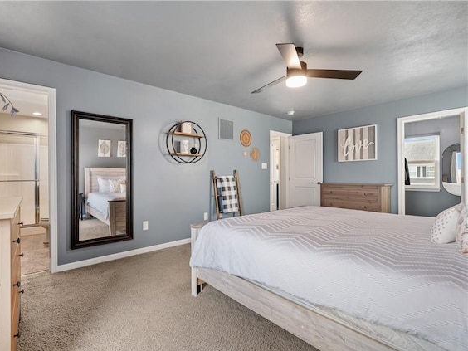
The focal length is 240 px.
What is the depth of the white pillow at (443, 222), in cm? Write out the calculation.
Opposite edges: (452, 206), (446, 243)
Physical size: about 22.8 cm
Size in the image = sqrt((452 - 446)^2 + (243 - 206)^2) = 37 px
Distance from the camera = focal length * physical size / size in the image = 240 * 22.8 / 37 = 147.9 cm
